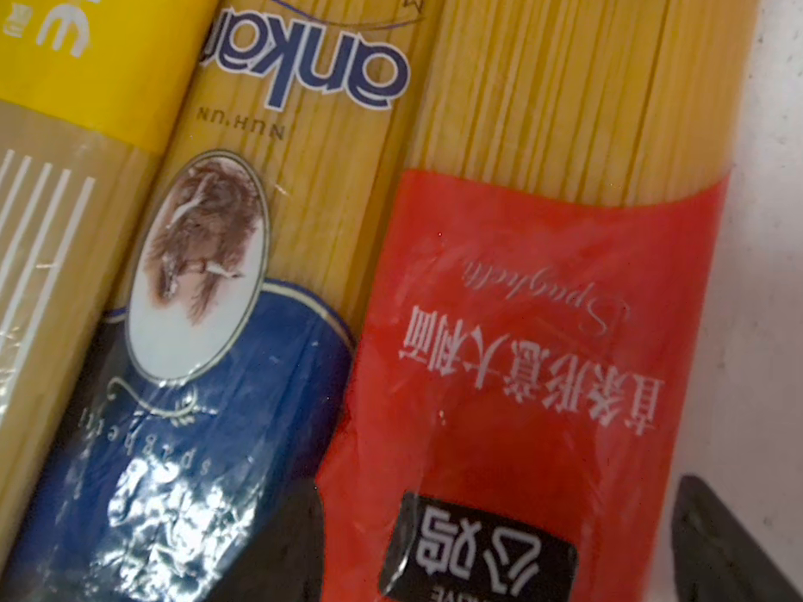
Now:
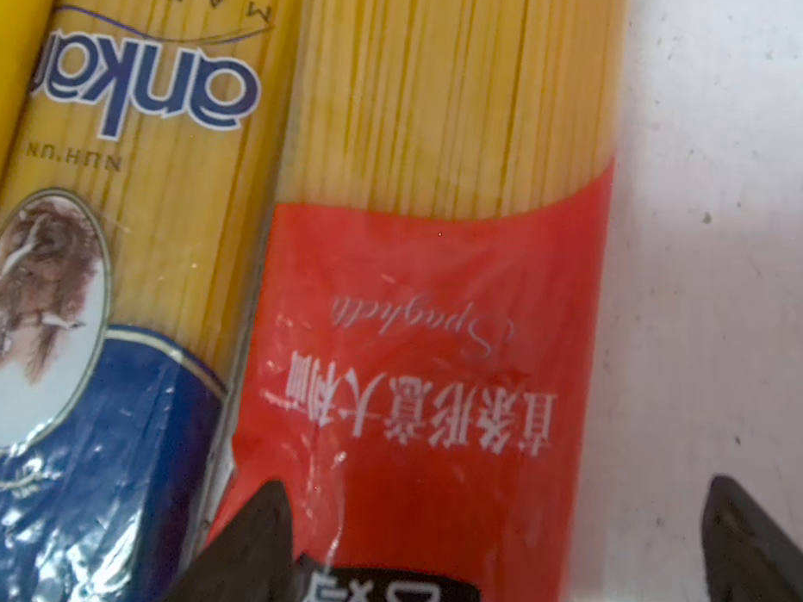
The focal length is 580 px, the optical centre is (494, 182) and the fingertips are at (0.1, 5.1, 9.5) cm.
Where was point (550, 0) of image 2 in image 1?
[696, 10]
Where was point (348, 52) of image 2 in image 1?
[488, 38]
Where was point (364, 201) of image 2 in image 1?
[496, 177]
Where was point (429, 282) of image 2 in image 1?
[553, 259]
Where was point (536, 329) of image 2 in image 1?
[650, 317]
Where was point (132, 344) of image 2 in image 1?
[283, 298]
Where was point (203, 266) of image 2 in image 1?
[350, 232]
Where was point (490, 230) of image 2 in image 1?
[613, 218]
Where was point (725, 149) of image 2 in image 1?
out of view
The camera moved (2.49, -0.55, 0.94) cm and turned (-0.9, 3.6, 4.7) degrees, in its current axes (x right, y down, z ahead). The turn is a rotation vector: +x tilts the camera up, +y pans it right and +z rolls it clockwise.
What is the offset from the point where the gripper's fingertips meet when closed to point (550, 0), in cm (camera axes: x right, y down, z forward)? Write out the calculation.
Match in image 1: (696, 10)
Lens distortion: small
Without the rotation = (696, 10) rotated by (0.9, -3.6, -4.7) degrees = (642, -11)
Parallax in x = 642 - 550 = 92 px
Pixels from centre = 642 - 494 = 148 px
Depth = (focal length × move right - pixels from centre × move ahead) / parallax = (580 × 2.49 - 148 × 0.94) / 92 = (1444.2 - 139.12) / 92 = 1305.08 / 92 = 14.2 cm
Right of the camera ≈ 1.4 cm
Down from the camera ≈ -4.1 cm
From the fingertips = (right, down, depth) - fingertips = (1.4, -4.1, 14.2) - (0.1, 5.1, 9.5) = (1.3, -9.2, 4.7) cm
Between the fingers? no
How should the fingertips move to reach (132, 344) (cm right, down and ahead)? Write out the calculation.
Match in image 1: (283, 298)
Lens distortion: small
Without the rotation = (283, 298) rotated by (0.9, -3.6, -4.7) degrees = (252, 310)
Parallax in x = 252 - 132 = 120 px
Pixels from centre = 252 - 494 = -242 px
Depth = (focal length × move right - pixels from centre × move ahead) / parallax = (580 × 2.49 - (-242) × 0.94) / 120 = (1444.2 - (-227.48)) / 120 = 1671.68 / 120 = 13.9 cm
Right of the camera ≈ -8.7 cm
Down from the camera ≈ 3.6 cm
From the fingertips = (right, down, depth) - fingertips = (-8.7, 3.6, 13.9) - (0.1, 5.1, 9.5) = (-8.8, -1.5, 4.4) cm
Between the fingers? no
